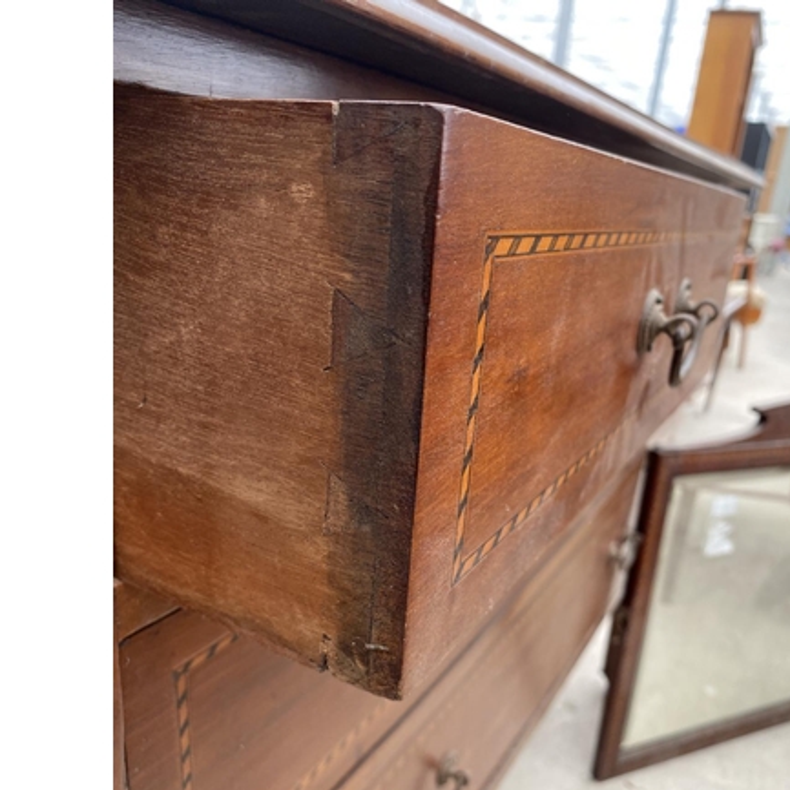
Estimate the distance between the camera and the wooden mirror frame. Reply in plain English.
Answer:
The photo places the wooden mirror frame at a depth of 1.6 metres.
